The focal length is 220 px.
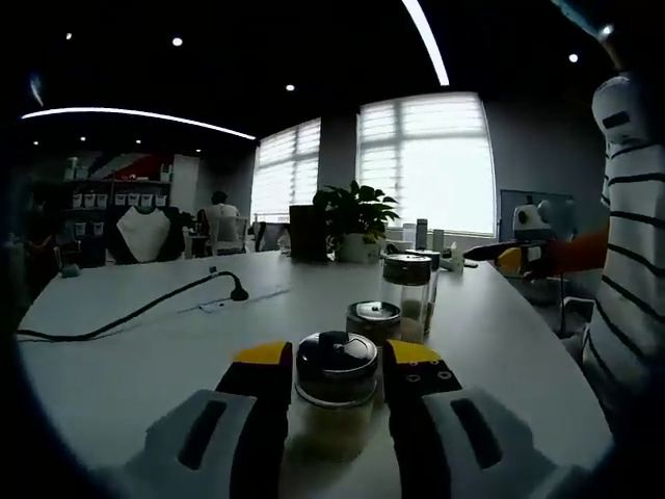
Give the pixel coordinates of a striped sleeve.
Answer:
(629,260)

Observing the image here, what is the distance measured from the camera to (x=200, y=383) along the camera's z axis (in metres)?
0.150

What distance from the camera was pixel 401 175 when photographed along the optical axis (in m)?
2.487

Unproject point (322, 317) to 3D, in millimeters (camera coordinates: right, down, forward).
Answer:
(-28, 120, 358)

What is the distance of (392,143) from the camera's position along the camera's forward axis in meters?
2.507

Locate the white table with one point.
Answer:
(125, 364)

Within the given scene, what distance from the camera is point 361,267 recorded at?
2.803 feet

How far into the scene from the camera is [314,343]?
11.0 centimetres

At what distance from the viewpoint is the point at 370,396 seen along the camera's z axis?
95 mm

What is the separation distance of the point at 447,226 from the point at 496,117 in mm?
1521

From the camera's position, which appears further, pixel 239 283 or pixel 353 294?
pixel 353 294

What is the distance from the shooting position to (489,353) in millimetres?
213

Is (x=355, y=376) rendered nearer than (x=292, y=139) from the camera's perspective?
Yes

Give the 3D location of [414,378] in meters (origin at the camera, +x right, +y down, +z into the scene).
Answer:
(0.026, 0.045, 0.061)

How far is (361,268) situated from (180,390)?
74.5 centimetres

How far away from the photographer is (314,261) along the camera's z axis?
97.1 centimetres

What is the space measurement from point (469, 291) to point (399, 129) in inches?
100.17

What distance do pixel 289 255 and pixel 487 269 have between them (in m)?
0.989
